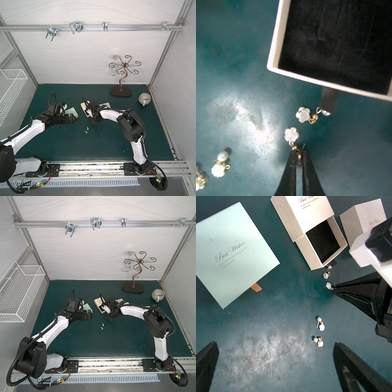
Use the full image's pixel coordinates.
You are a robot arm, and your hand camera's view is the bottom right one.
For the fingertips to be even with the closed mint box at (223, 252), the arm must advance 8 cm.
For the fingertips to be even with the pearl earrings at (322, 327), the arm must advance 10 cm.
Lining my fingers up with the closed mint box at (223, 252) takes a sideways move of 6 cm to the left.
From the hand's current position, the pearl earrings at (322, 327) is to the right.
